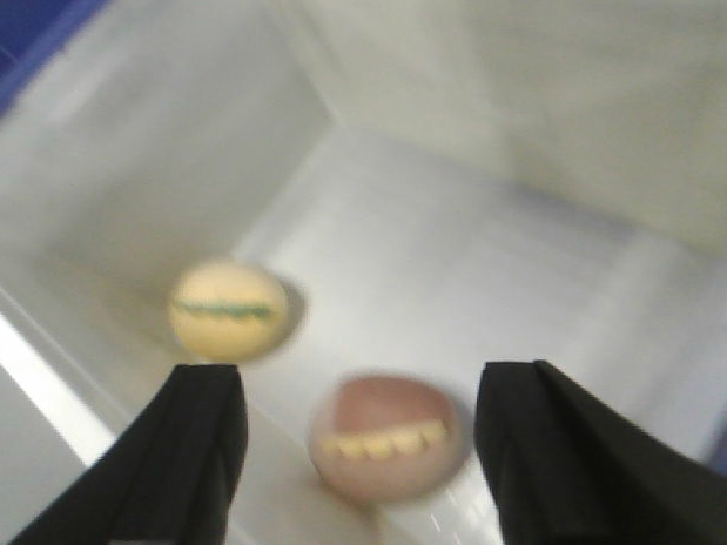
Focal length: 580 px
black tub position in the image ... Can't see any black tub.
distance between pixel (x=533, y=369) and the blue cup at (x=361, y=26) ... Not visible.
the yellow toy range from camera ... 42.4 cm.
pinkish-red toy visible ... True.
